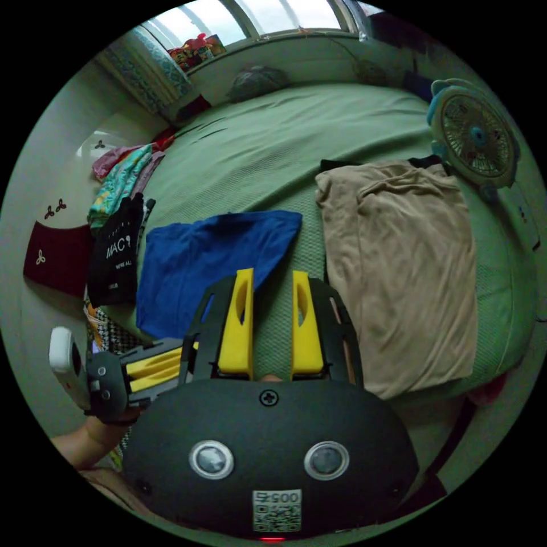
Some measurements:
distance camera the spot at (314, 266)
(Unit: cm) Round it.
29cm.
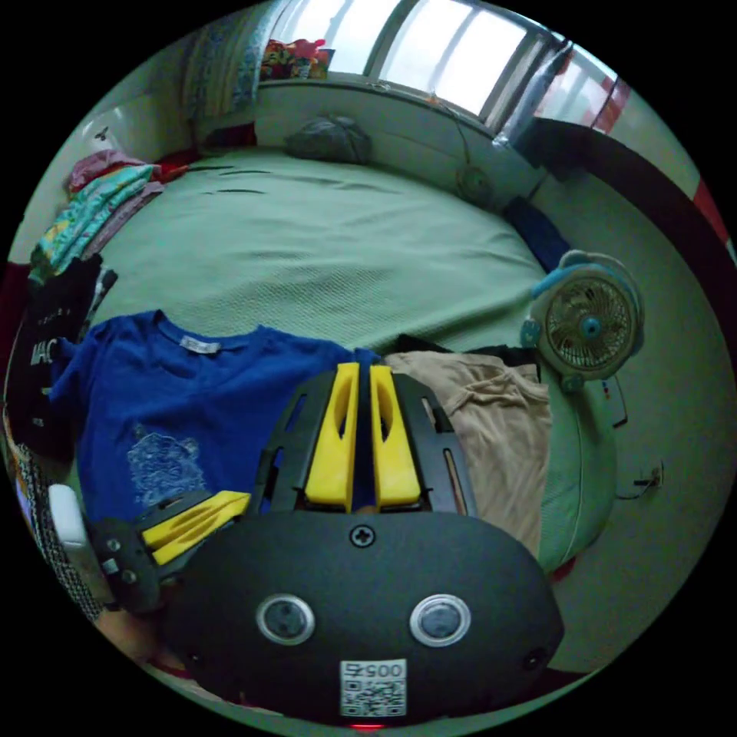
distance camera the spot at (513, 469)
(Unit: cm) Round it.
30cm.
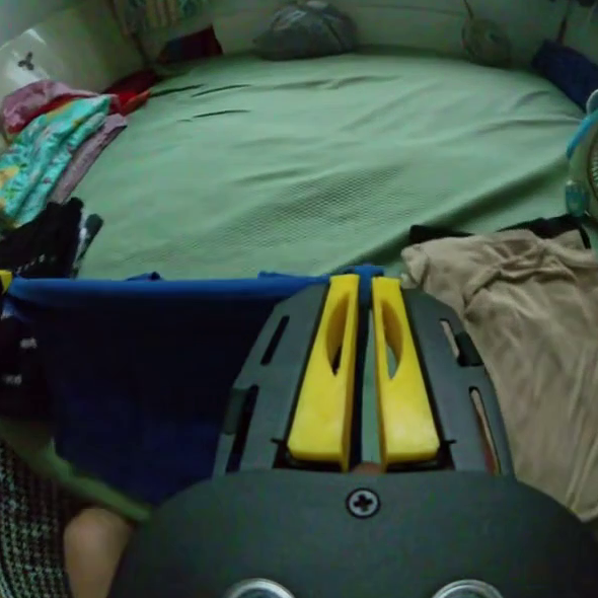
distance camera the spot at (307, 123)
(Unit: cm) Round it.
70cm.
